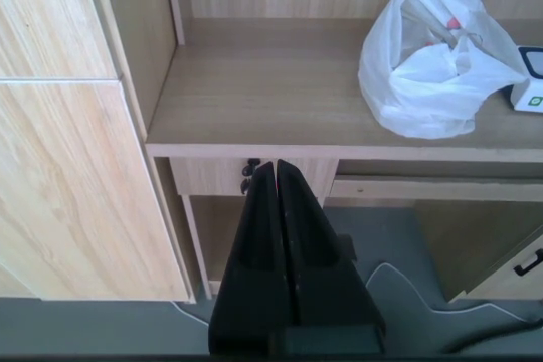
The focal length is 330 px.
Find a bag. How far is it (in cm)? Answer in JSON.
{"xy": [439, 55], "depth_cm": 45.0}
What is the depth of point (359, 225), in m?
1.158
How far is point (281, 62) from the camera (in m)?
0.636
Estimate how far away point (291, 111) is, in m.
0.543
